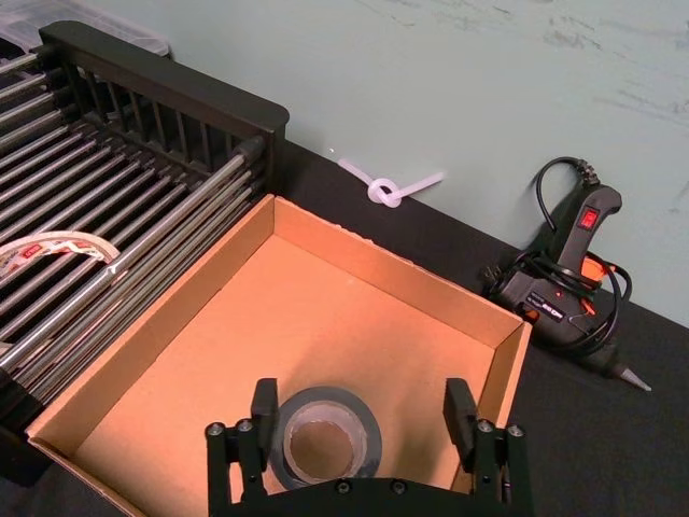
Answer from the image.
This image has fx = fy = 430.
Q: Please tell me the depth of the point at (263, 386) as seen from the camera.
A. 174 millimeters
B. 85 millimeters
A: A. 174 millimeters
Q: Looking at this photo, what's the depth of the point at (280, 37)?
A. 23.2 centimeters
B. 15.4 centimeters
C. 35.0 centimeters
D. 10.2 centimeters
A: C. 35.0 centimeters
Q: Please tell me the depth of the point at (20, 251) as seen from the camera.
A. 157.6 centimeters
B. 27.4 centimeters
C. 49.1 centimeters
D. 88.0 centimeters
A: B. 27.4 centimeters
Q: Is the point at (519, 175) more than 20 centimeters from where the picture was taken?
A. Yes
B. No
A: A. Yes
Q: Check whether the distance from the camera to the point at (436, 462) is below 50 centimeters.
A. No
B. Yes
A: B. Yes
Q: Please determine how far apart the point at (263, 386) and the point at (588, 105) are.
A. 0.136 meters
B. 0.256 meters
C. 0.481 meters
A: B. 0.256 meters
